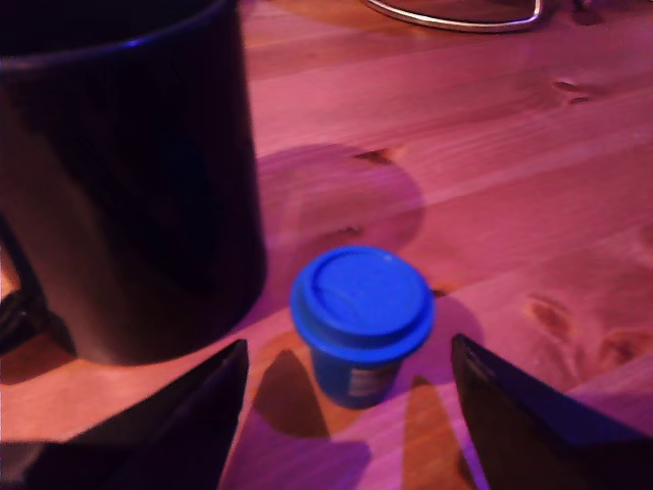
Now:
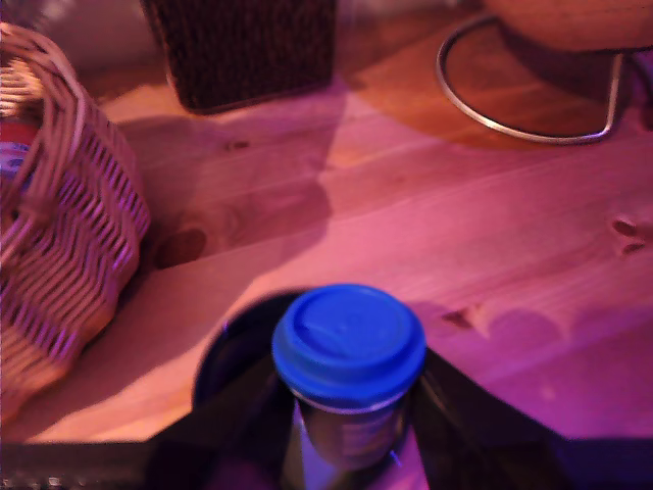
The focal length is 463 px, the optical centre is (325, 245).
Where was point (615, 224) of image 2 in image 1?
[556, 83]
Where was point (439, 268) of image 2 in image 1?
[352, 118]
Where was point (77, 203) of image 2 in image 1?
out of view
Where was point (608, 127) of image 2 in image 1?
[537, 12]
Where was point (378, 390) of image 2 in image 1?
moved
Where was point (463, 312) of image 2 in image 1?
[381, 152]
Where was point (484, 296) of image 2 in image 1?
[407, 138]
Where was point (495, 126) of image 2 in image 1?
[416, 17]
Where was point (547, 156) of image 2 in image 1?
[475, 40]
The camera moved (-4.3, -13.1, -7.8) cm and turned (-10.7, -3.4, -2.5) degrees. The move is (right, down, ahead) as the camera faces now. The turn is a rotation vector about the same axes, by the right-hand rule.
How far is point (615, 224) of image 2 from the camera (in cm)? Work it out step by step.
Match in image 1: (556, 83)
Lens distortion: small
With the camera's turn undone = (556, 83) rotated by (10.7, 3.4, 2.5) degrees = (624, -17)
Disparity in y = -17 - 224 = -241 px
Pixels from centre = -17 - 245 = -262 px
Depth = (focal length * move down - pixels from centre * move ahead) / disparity = (463 * (-13.1) - (-262) * (-7.8)) / (-241) = (-6065.3 - 2043.6) / (-241) = -8108.9 / (-241) = 33.6 cm
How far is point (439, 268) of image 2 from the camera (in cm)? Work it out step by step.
Match in image 1: (352, 118)
Lens distortion: small
With the camera's turn undone = (352, 118) rotated by (10.7, 3.4, 2.5) degrees = (391, 20)
Disparity in y = 20 - 268 = -248 px
Pixels from centre = 20 - 245 = -225 px
Depth = (focal length * move down - pixels from centre * move ahead) / disparity = (463 * (-13.1) - (-225) * (-7.8)) / (-248) = (-6065.3 - 1755) / (-248) = -7820.3 / (-248) = 31.5 cm
